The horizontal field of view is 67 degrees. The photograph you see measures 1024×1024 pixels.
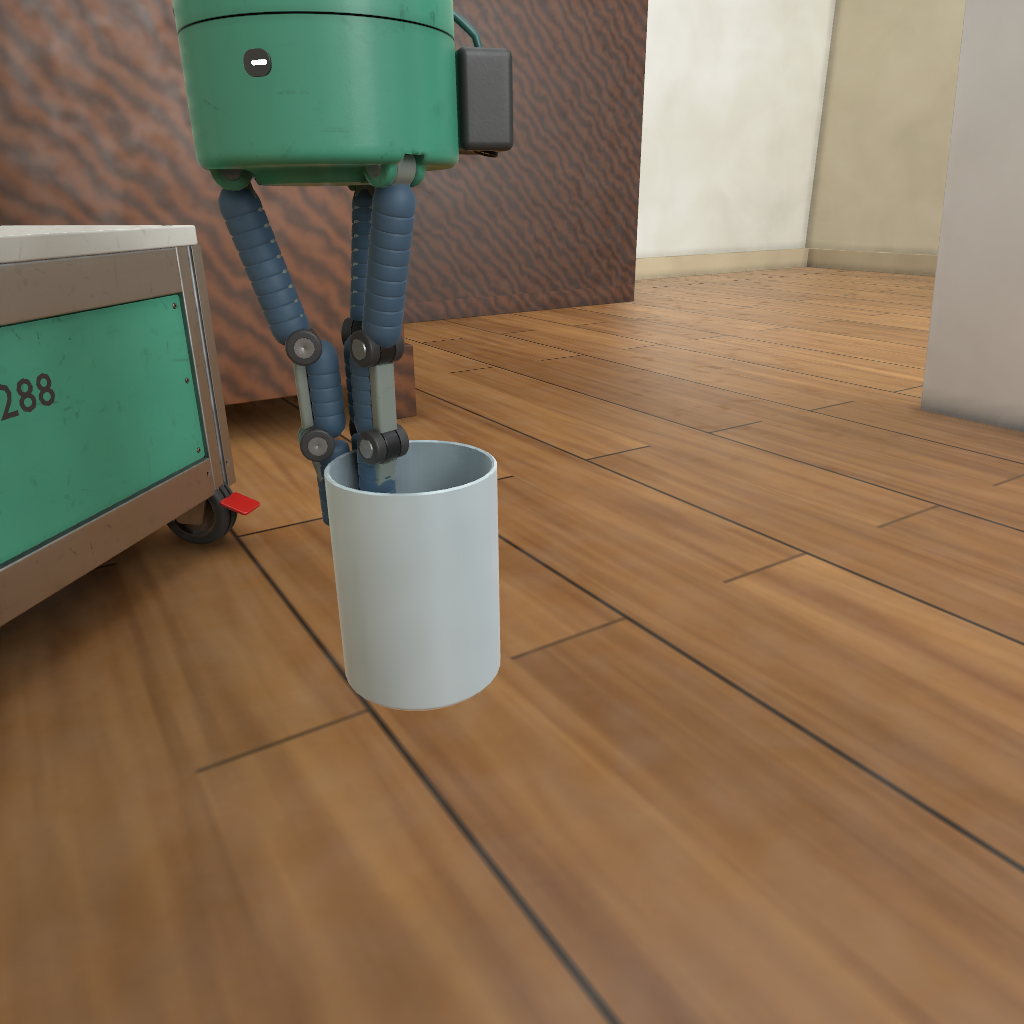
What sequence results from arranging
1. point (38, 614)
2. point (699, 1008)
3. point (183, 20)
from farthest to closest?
point (38, 614), point (699, 1008), point (183, 20)

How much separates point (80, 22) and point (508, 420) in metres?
0.757

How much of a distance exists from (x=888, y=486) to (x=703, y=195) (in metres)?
3.020

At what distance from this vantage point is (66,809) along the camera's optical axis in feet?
1.541

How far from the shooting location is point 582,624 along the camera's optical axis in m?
0.668

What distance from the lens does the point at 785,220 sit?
3.941 metres

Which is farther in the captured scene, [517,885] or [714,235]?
[714,235]

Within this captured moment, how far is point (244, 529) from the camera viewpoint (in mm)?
868

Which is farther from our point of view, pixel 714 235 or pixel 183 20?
pixel 714 235

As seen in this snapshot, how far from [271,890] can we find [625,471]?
73.3 centimetres

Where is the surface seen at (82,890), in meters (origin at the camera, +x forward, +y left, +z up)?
(0.414, 0.229, -0.202)

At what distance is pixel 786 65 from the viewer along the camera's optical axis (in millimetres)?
3629

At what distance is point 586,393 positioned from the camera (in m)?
1.458

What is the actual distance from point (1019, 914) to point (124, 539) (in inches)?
26.76

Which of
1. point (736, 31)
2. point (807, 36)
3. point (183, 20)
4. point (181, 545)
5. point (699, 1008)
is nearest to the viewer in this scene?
point (183, 20)

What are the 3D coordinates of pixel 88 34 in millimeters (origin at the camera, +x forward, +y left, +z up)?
(929, 507, 571)

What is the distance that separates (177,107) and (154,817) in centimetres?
91.2

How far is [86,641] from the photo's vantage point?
0.650 m

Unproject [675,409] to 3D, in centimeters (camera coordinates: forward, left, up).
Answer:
(134.2, -28.2, 17.7)

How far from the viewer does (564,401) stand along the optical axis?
140.2 centimetres

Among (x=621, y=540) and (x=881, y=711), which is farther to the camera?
(x=621, y=540)

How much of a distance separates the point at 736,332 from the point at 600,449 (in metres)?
1.146

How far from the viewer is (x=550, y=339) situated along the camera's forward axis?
2.021m
